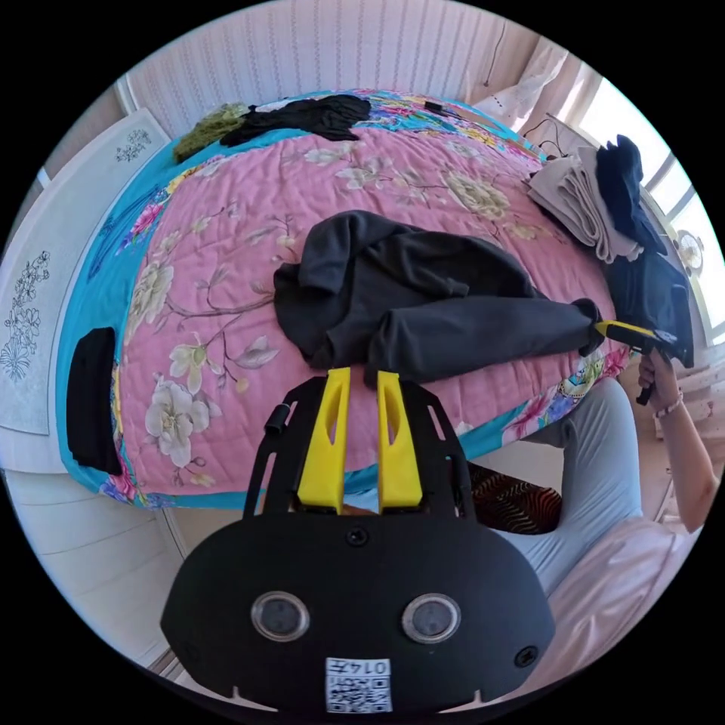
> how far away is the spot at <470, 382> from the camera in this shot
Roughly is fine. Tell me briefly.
From where the picture was taken, the spot at <470, 382> is about 0.25 metres away.
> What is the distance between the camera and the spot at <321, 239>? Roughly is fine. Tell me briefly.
From the lens, the spot at <321, 239> is about 0.22 metres away.
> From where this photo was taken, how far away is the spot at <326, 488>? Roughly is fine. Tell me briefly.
From where the picture was taken, the spot at <326, 488> is about 0.06 metres away.
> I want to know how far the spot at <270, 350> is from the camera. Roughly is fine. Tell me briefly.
Measured from the camera, the spot at <270, 350> is 0.24 metres away.
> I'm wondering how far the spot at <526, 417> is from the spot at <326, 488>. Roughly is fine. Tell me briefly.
The spot at <326, 488> and the spot at <526, 417> sit about 0.36 metres from each other.
